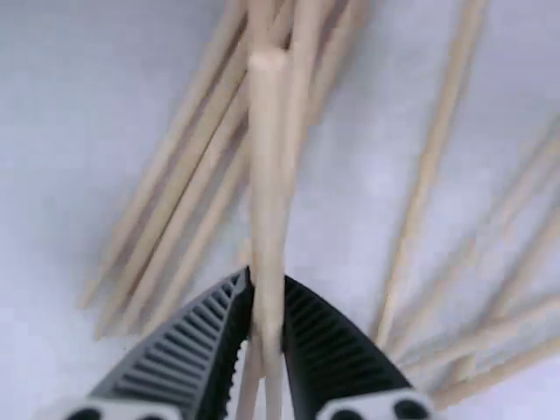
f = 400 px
<question>Depth of pixel (550, 33) from the viewer (mm)?</question>
<answer>115 millimetres</answer>
<question>Determine whether pixel (55, 42) is positioned at a distance of less than 300 millimetres from the camera. Reply YES or NO.</question>
<answer>YES</answer>
<question>Estimate the camera's range to pixel (36, 398). [mm]</question>
<answer>178 millimetres</answer>
